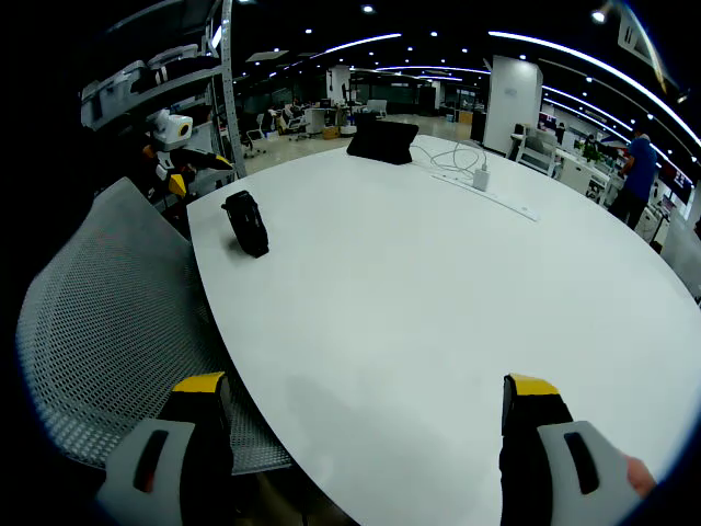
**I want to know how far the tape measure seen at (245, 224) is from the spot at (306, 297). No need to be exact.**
15cm

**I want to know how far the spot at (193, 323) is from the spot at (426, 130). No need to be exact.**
504cm

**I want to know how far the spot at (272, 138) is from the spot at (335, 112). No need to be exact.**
139cm

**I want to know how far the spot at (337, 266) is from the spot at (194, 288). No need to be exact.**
23cm

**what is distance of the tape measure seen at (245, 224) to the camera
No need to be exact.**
31cm

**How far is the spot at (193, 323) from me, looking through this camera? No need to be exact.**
23cm

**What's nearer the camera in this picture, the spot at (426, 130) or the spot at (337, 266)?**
the spot at (337, 266)

